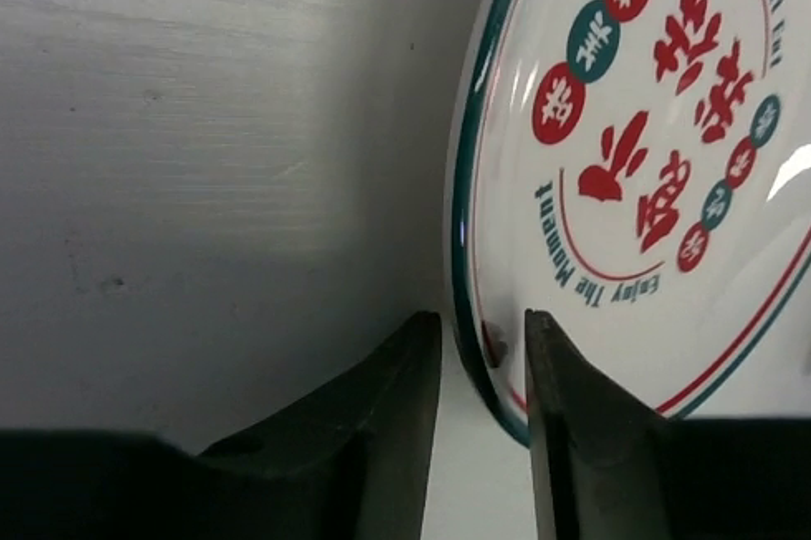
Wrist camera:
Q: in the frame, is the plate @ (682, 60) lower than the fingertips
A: no
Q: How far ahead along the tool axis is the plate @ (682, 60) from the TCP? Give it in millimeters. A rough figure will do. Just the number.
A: 70
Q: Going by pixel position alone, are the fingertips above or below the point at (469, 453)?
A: above
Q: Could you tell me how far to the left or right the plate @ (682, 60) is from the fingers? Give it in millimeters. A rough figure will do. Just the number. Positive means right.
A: +54
